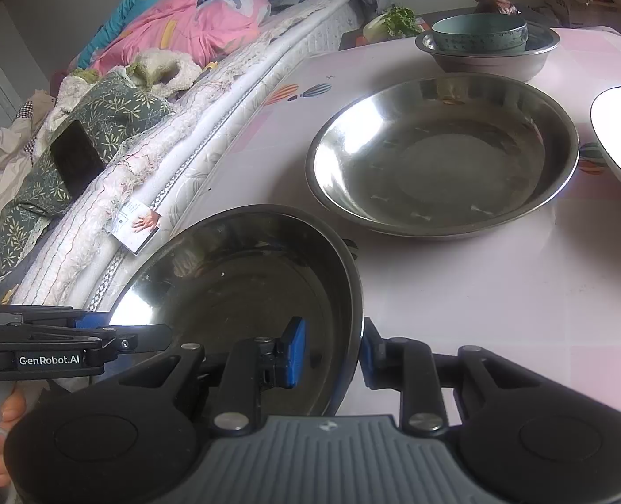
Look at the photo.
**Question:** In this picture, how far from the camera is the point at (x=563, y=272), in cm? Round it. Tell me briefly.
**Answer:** The depth is 14 cm.

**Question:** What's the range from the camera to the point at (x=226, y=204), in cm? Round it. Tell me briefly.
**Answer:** The depth is 32 cm.

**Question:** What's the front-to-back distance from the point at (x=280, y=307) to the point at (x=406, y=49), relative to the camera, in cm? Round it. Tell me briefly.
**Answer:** 25 cm more distance.

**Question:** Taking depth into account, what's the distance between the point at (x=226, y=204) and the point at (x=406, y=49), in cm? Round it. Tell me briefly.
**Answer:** About 36 cm.

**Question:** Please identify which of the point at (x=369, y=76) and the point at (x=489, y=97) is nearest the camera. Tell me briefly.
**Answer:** The point at (x=489, y=97) is closer.

